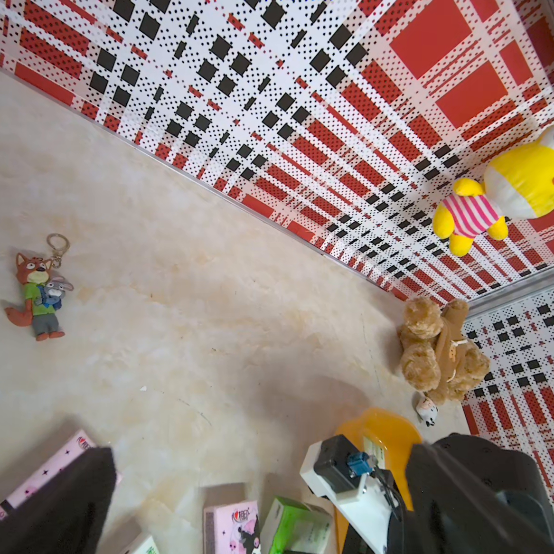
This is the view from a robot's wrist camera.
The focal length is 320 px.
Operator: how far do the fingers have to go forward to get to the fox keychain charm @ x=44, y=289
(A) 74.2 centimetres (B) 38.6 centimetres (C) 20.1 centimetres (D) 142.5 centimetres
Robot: C
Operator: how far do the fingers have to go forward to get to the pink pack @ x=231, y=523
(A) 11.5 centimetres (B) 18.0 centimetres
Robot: A
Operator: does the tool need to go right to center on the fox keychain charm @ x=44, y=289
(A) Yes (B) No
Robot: B
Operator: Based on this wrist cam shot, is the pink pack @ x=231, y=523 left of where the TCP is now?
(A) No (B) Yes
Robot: B
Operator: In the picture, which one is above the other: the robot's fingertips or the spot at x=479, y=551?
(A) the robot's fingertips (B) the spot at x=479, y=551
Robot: A
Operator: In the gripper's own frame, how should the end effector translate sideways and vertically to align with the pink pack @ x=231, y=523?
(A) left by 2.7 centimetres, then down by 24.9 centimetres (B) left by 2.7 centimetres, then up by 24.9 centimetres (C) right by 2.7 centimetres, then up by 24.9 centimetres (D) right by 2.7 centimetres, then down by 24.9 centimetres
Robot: A
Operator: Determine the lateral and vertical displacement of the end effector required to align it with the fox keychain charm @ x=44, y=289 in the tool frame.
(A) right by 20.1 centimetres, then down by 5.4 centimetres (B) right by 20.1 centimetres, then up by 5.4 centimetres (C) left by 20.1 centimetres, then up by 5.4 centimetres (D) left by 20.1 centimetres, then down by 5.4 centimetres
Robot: D
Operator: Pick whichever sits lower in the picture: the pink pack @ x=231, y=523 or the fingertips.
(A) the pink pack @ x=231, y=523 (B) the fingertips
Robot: A
